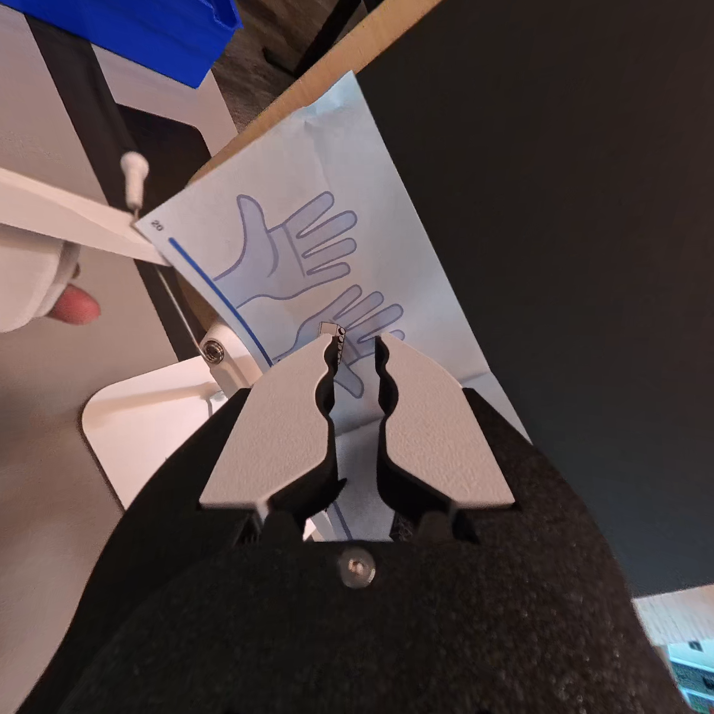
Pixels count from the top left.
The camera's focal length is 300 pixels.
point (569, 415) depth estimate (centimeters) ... 13.7
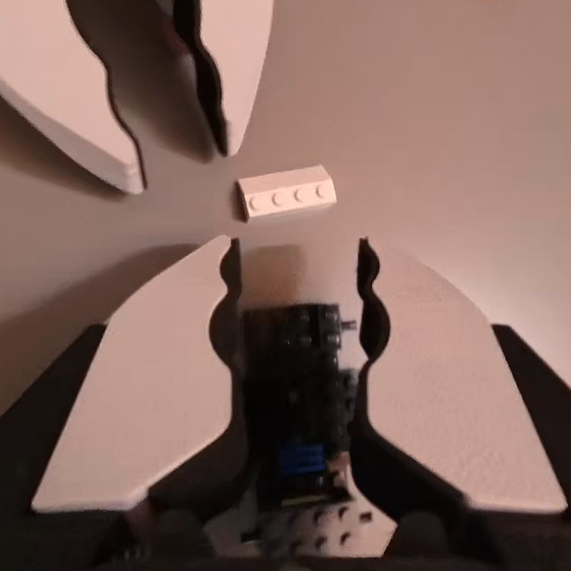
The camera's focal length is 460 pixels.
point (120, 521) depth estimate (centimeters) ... 6.3
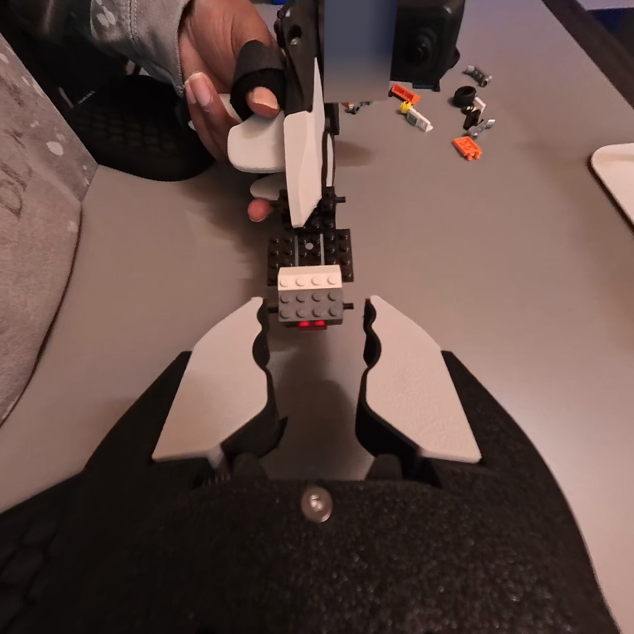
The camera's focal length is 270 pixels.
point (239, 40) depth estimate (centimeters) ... 16.1
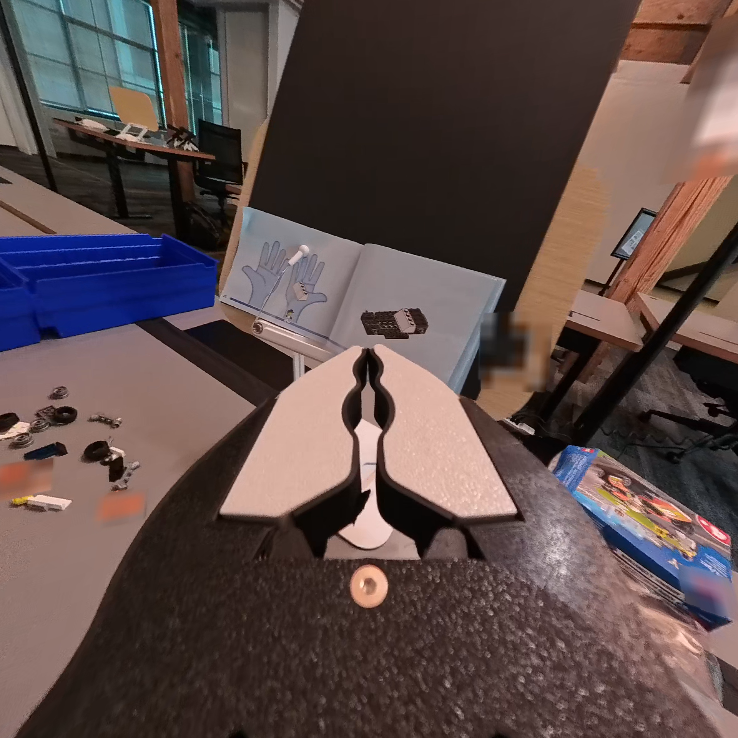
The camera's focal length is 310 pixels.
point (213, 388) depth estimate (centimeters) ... 47.7
